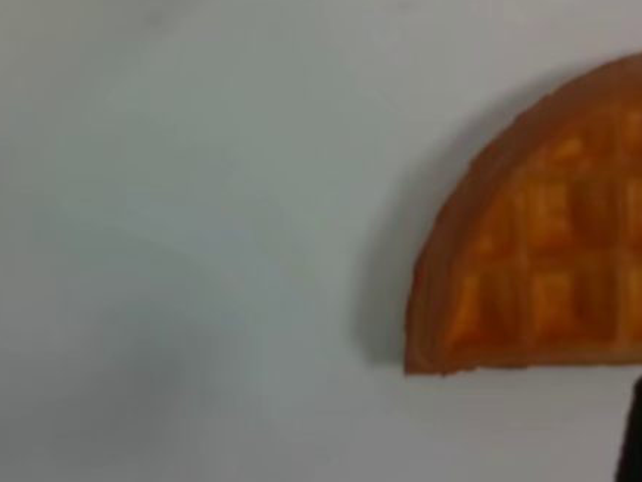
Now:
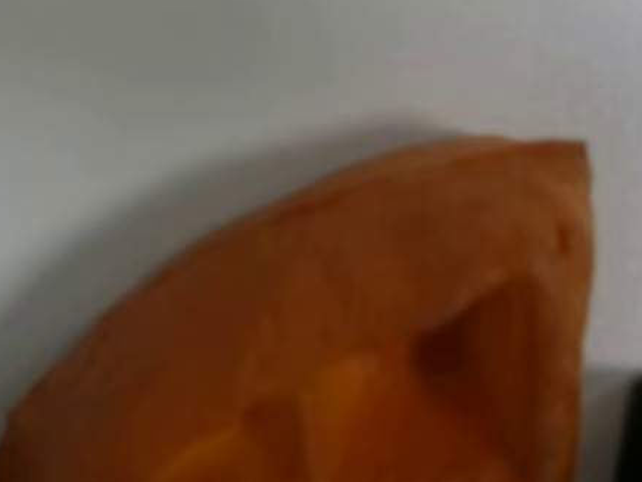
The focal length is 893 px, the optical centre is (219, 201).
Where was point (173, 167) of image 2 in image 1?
[531, 72]
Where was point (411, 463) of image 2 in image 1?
out of view
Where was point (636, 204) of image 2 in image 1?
out of view
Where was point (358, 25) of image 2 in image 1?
[613, 12]
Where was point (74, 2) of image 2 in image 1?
[494, 7]
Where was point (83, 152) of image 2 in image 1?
[493, 67]
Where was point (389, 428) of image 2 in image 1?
[632, 150]
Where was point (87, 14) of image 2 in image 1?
[499, 11]
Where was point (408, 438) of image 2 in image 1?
[640, 155]
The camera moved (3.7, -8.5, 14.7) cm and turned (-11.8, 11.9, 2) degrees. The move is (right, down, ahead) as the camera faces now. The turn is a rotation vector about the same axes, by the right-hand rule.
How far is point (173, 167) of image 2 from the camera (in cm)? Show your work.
In image 1: (531, 72)
Lens distortion: small
Corrected for the turn = (531, 72) rotated by (11.8, -11.9, -2) degrees = (337, -121)
Parallax in y = -121 − 167 = -288 px
Pixels from centre = -121 − 201 = -322 px
Depth = (focal length × move down − pixels from centre × move ahead) ÷ parallax = (893 × (-8.5) − (-322) × 14.7) ÷ (-288) = (-7590.5 − (-4733.4)) ÷ (-288) = -2857.1 ÷ (-288) = 9.9 cm
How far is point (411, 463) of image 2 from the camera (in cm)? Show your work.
In image 1: out of view, so can't triangulate
Depth by eye ≈ 8.8 cm
